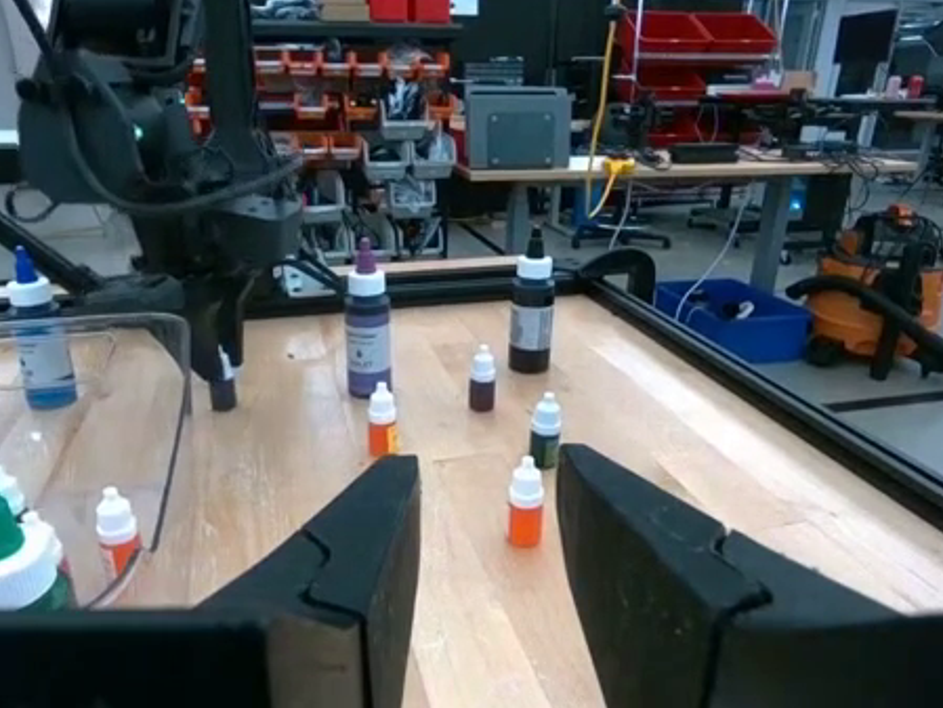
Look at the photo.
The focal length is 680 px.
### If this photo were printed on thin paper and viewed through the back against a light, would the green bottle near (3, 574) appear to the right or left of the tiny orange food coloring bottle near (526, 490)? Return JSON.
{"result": "right"}

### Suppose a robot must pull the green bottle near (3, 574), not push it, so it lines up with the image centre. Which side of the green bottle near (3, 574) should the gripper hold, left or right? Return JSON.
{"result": "right"}

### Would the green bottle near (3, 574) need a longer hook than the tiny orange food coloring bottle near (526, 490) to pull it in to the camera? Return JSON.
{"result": "no"}

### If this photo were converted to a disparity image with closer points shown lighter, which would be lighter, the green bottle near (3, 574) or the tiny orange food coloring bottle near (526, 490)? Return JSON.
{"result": "the green bottle"}

